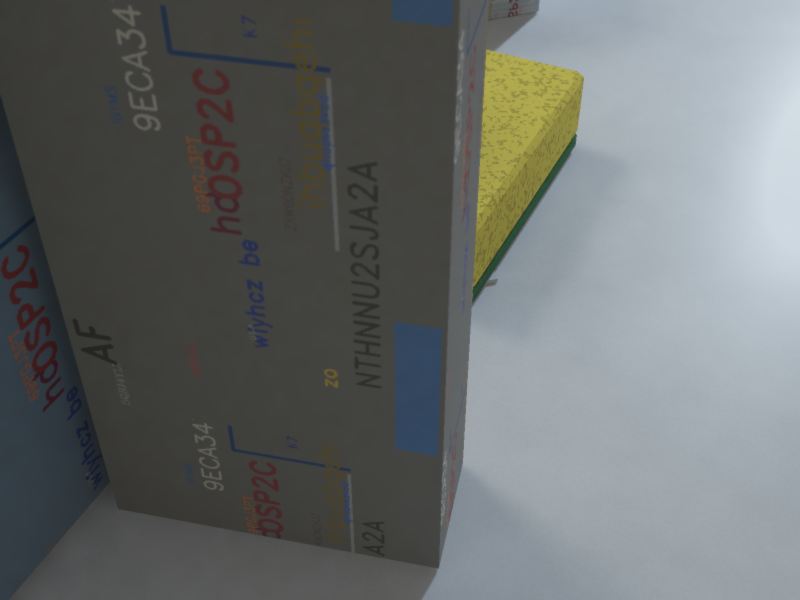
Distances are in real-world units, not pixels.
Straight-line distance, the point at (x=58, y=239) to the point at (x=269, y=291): 0.048 metres.
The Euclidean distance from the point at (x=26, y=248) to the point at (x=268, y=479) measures 0.084 metres.
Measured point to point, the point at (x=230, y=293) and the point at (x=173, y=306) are 0.016 metres apart.
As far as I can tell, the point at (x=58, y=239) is 0.243 metres from the camera.
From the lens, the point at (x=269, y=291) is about 0.239 metres away.
